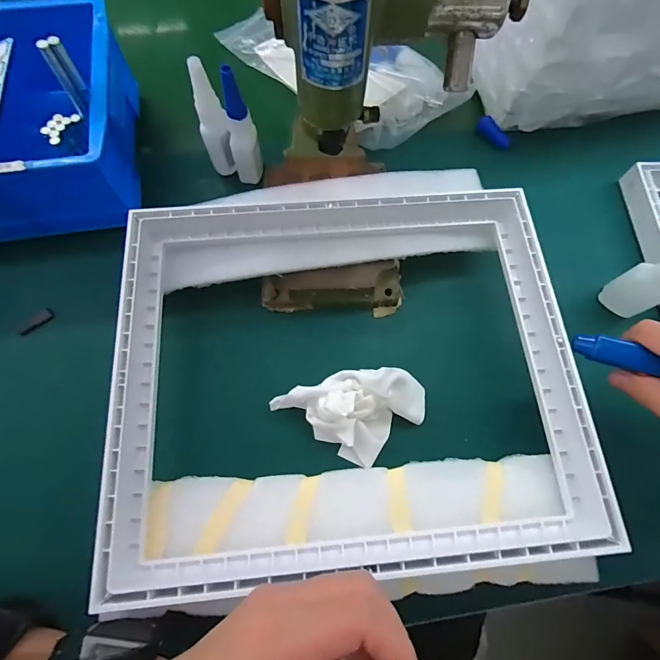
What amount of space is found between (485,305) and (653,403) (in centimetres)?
14.9

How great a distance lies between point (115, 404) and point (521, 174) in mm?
456

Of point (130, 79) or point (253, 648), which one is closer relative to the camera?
point (253, 648)

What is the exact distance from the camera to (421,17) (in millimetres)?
200

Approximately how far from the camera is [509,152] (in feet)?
1.437

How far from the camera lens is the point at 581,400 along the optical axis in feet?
0.877

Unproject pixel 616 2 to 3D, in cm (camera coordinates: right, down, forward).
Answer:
(21.5, -24.5, 28.8)

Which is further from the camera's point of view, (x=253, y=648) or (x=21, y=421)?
(x=21, y=421)

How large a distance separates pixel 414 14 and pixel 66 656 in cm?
36.9

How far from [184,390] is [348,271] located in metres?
0.173

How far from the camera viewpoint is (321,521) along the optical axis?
0.861 feet

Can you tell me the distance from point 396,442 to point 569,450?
125 mm

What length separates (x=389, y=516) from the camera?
265 millimetres

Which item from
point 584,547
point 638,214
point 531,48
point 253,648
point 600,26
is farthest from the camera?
point 638,214

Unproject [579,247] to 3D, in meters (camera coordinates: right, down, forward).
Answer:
(0.264, -0.086, 0.406)

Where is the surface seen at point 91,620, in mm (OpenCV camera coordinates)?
(-138, 169, 228)

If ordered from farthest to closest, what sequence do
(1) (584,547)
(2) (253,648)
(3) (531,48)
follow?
1. (3) (531,48)
2. (1) (584,547)
3. (2) (253,648)

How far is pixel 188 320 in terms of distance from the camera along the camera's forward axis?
1.102ft

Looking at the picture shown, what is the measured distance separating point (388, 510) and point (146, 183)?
36.8 centimetres

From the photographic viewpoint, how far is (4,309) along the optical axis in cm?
34.5

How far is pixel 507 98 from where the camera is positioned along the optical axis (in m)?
0.392

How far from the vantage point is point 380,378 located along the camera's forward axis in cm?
29.1
